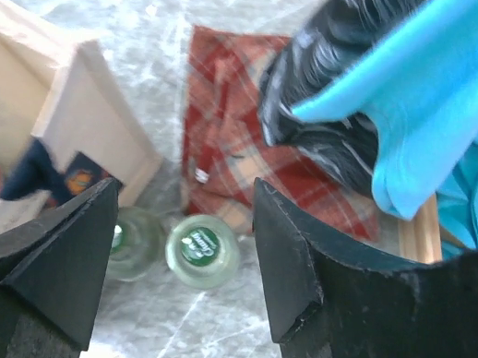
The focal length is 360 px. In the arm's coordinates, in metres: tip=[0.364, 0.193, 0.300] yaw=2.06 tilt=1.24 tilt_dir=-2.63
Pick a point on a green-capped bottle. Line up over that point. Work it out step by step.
Green-capped bottle: at (202, 251)
Where the gripper would land: (202, 227)
Error right in the picture ≈ 0.000 m
Error up in the picture ≈ -0.016 m
Picture right, in the arm's axes = (cos(yaw), sin(yaw)) = (cos(2.06), sin(2.06)) = (-0.470, 0.883)
Picture up, in the arm's axes = (-sin(yaw), cos(yaw)) = (-0.883, -0.470)
Move = error right × picture right + error up × picture up = 0.000 × (-0.470, 0.883) + (-0.016) × (-0.883, -0.470) = (0.014, 0.008) m
Goal = tip + move = (0.364, 0.193) + (0.014, 0.008) = (0.378, 0.201) m
Distance to move = √(0.014² + 0.008²) = 0.016 m
Lined up already (within 0.02 m)? 0.016 < 0.02, so yes
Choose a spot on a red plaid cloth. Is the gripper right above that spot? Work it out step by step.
Red plaid cloth: at (227, 153)
Where the gripper would land: (202, 227)
Error right in the picture ≈ 0.020 m
Error up in the picture ≈ 0.100 m
Picture right, in the arm's axes = (cos(yaw), sin(yaw)) = (cos(2.06), sin(2.06)) = (-0.470, 0.883)
Picture up, in the arm's axes = (-sin(yaw), cos(yaw)) = (-0.883, -0.470)
Move = error right × picture right + error up × picture up = 0.020 × (-0.470, 0.883) + 0.100 × (-0.883, -0.470) = (-0.098, -0.029) m
Goal = tip + move = (0.364, 0.193) + (-0.098, -0.029) = (0.266, 0.164) m
Distance to move = √((-0.098)² + (-0.029)²) = 0.102 m
Lined up (within 0.02 m)? 0.102 ≥ 0.02, so no
